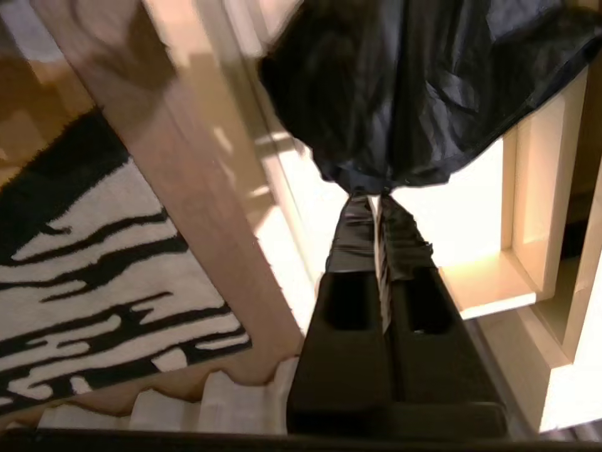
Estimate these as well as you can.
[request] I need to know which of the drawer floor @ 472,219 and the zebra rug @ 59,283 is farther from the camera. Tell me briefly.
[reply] Probably the zebra rug.
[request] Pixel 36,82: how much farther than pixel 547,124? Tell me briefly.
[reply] Pixel 36,82 is 12.1 inches farther back.
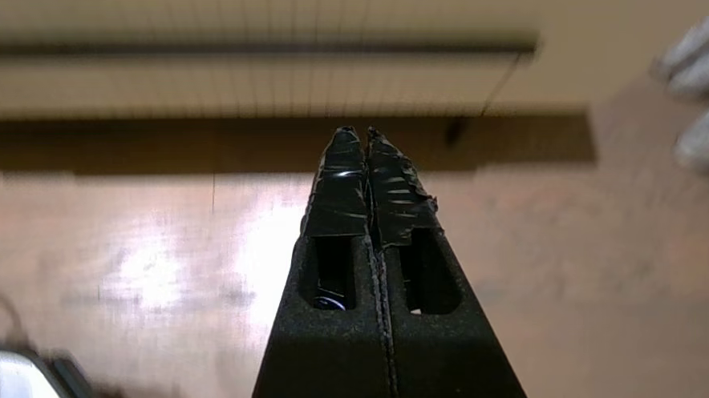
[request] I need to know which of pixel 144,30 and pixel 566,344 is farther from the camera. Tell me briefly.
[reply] Probably pixel 566,344.
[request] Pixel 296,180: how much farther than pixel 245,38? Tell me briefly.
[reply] Pixel 296,180 is 10.1 inches farther back.
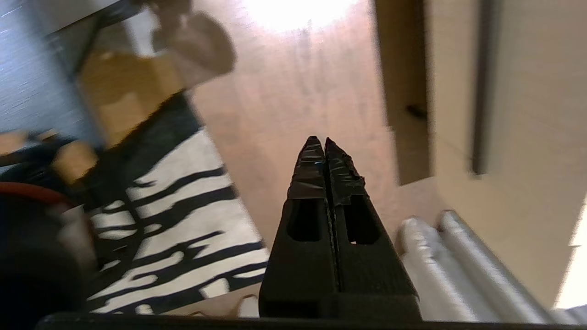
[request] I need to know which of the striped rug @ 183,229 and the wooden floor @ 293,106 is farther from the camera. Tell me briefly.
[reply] Probably the striped rug.
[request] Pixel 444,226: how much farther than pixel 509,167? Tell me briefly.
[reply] Pixel 444,226 is 18.3 inches farther back.
